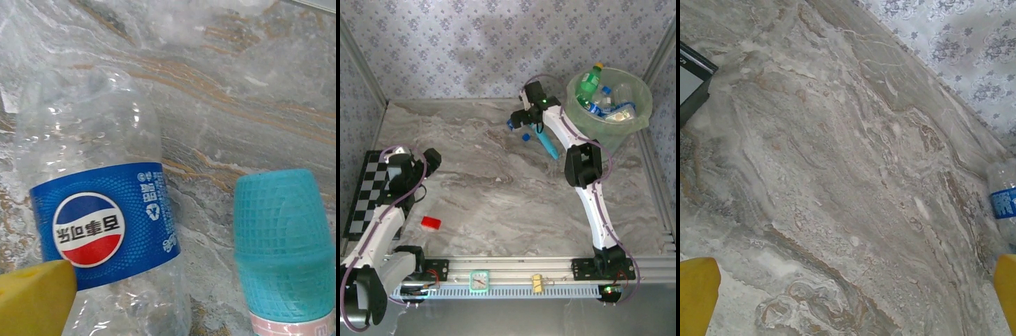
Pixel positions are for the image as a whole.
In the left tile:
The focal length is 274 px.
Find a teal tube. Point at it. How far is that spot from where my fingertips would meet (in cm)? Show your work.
Where the fingertips would meet: at (210, 272), depth: about 9.3 cm
Teal tube: at (283, 245), depth: about 10.8 cm
Ahead = object depth - fingertip depth = 10.8 - 9.3 = 1.5 cm
Right of the fingertips: about 2.9 cm
Down from the fingertips: about -0.5 cm
Straight-line distance = sqrt(ahead^2 + right^2 + down^2) = sqrt(1.5^2 + 2.9^2 + (-0.5)^2) = 3.3 cm
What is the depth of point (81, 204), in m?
0.097
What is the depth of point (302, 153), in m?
0.156
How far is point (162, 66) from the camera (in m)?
0.166
